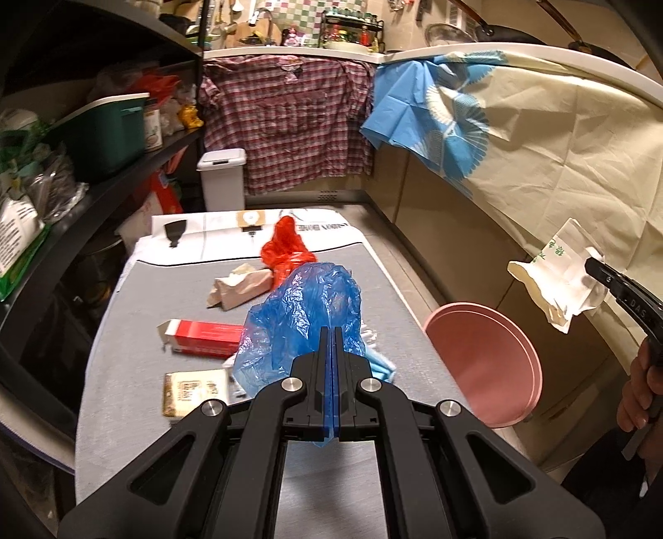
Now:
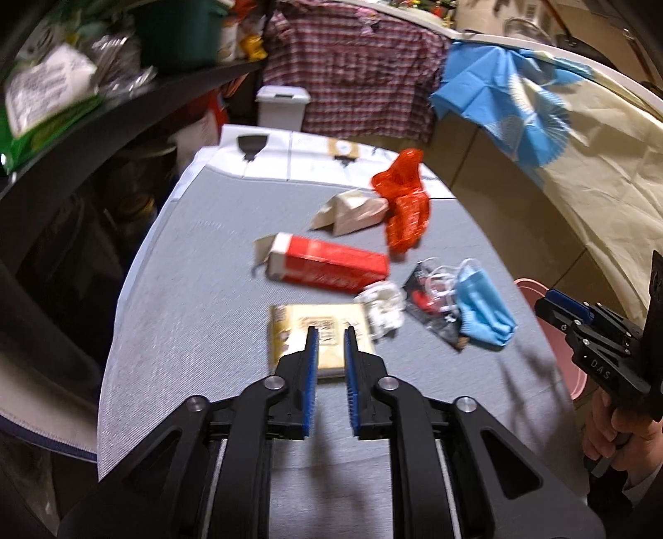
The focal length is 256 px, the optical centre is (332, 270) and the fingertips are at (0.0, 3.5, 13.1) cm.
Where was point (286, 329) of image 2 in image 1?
[170, 389]
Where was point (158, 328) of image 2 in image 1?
[106, 390]
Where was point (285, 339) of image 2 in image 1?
[169, 396]
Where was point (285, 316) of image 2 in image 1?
[170, 380]
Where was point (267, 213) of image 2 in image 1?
[182, 295]
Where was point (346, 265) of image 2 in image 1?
[214, 340]
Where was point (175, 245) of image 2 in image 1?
[115, 331]
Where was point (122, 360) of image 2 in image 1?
[86, 410]
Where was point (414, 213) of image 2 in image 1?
[285, 280]
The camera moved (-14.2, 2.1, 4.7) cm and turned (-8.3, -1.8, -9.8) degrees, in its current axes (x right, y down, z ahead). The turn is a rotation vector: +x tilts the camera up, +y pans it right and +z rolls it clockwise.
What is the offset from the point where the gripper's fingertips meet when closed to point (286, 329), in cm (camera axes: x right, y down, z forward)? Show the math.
In image 1: (170, 389)
Lens distortion: too large to triangulate
Depth ≈ 17.0 cm
Right of the camera = (x - centre x) * depth / focal length = (286 - 332) * 17.0 / 256 = -3.1 cm
Down from the camera = (y - centre y) * depth / focal length = (329 - 270) * 17.0 / 256 = 3.9 cm
Offset = (right, down, depth) - fingertips = (-3.1, 3.9, 17.0) - (0.0, 3.5, 13.1) = (-3.1, 0.4, 3.9) cm
Between the fingers? no
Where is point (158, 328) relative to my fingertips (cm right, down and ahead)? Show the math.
In image 1: (106, 390)
Lens distortion: too large to triangulate
Depth ≈ 16.3 cm
Right of the camera ≈ -13.6 cm
Down from the camera ≈ 4.5 cm
Offset = (right, down, depth) - fingertips = (-13.6, 4.5, 16.3) - (0.0, 3.5, 13.1) = (-13.6, 1.0, 3.2) cm
Between the fingers? no
